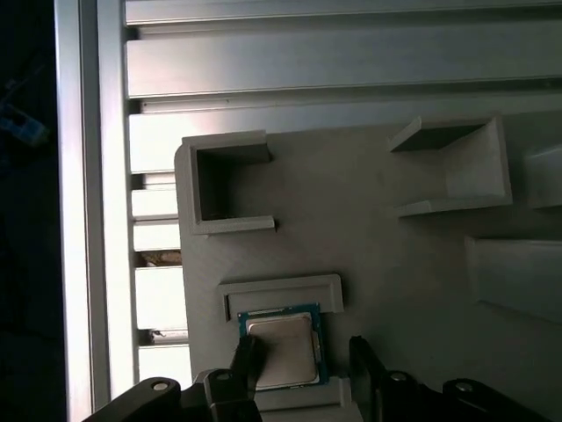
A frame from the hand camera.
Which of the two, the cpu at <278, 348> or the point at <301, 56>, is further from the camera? The point at <301, 56>
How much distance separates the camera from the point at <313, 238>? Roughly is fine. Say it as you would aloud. Seventeen centimetres
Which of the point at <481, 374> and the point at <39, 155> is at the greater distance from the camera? The point at <39, 155>
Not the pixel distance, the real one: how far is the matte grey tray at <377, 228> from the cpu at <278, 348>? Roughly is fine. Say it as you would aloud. Seven centimetres
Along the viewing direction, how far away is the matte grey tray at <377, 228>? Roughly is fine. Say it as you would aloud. Seventeen centimetres
